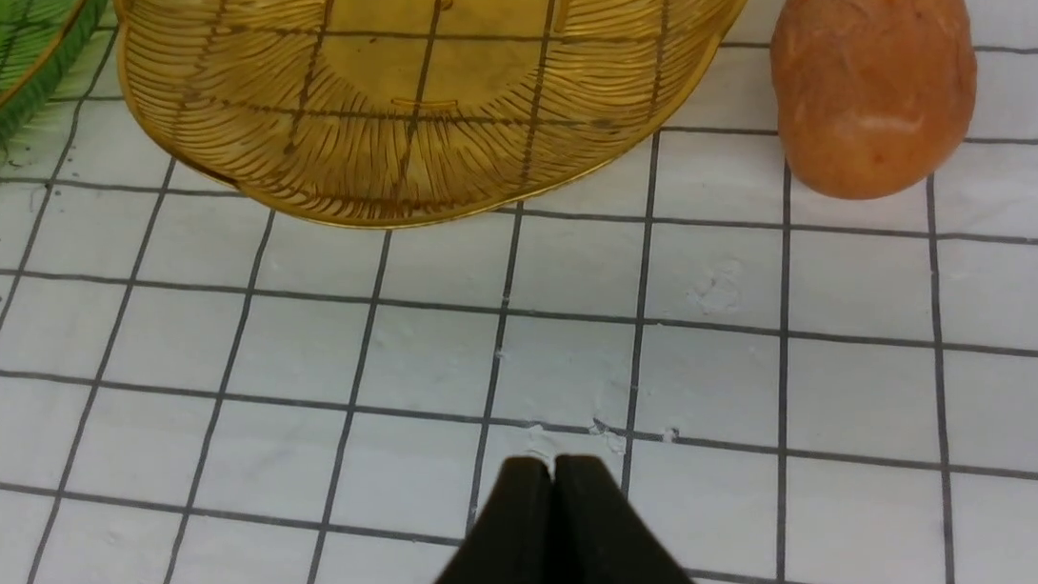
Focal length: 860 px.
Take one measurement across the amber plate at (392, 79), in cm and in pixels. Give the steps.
Physical span ≈ 21.3 cm
Opposite edges: (121, 83), (697, 83)
Span in pixels = 697 - 121 = 576 px
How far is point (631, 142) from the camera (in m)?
0.285
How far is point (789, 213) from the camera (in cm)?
31.2
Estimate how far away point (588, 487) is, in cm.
10.4
